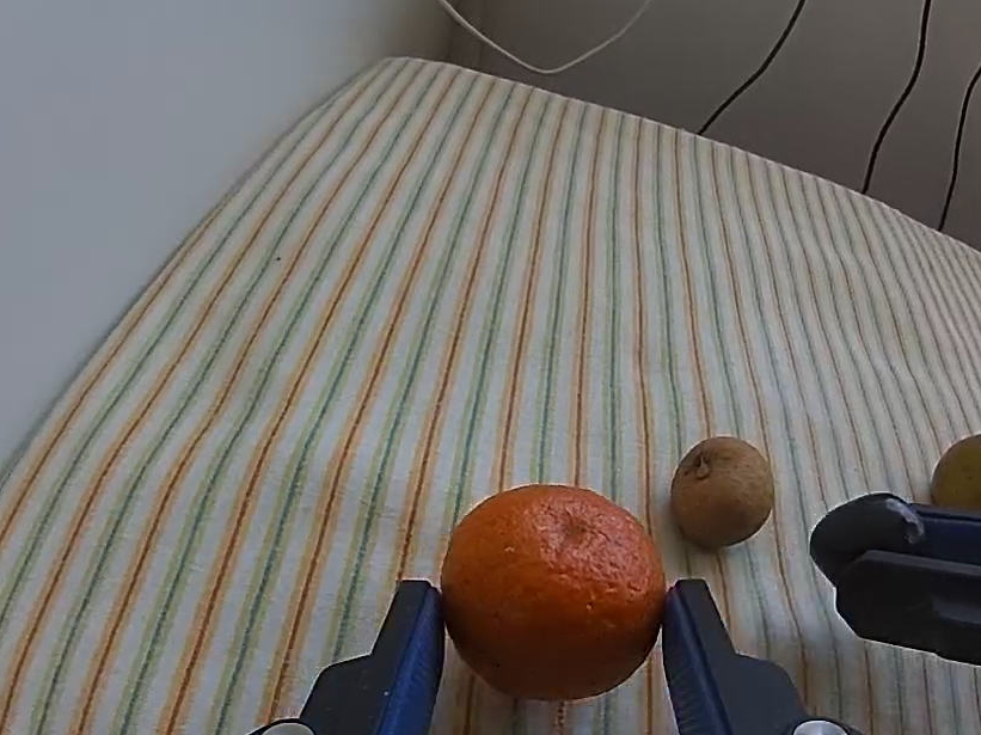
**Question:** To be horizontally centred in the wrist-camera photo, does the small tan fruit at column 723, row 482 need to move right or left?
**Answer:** Left.

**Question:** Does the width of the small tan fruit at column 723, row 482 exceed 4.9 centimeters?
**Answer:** No.

